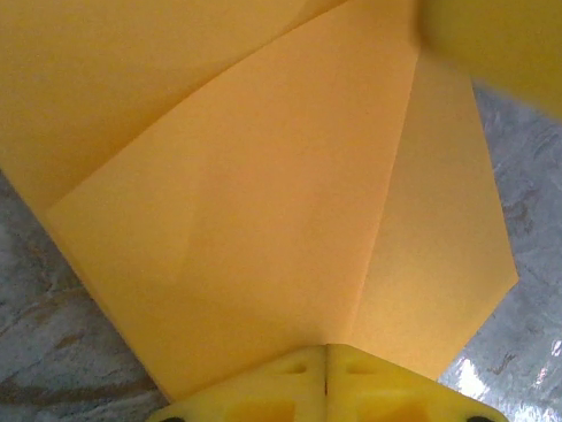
Q: Measure the straight-line distance from the paper at (241,155) to the spot at (81,352).
A: About 39 mm
Q: Checking: how far is the spot at (323,405) from my camera right now?
A: About 66 mm
Q: Based on this photo, what's the distance between the spot at (323,405) and the spot at (229,184)?
A: About 37 mm
Q: The spot at (10,369) closer than the spot at (335,40)? Return a boolean.
A: True
